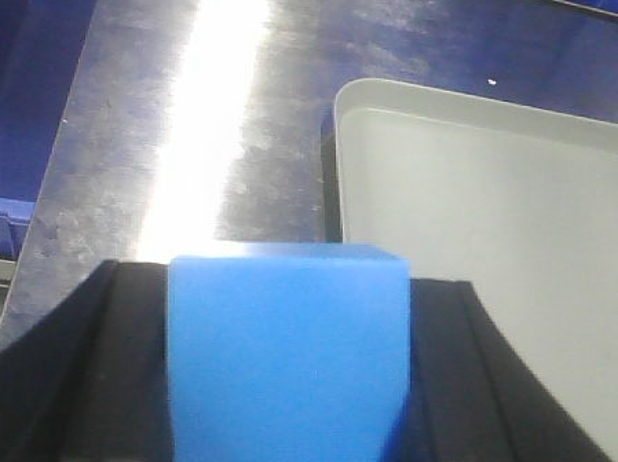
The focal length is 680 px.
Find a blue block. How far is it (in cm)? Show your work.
Position in the image: (289, 334)
Opposite edges: (168, 374), (408, 374)
Size in pixels = 408 − 168 = 240 px
True size ≈ 3.4 cm
Depth = focal length × true size ÷ size in pixels = 680 × 3.4 ÷ 240 = 9.6 cm
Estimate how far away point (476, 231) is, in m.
0.359
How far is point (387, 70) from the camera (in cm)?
43.0
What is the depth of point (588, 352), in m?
0.327
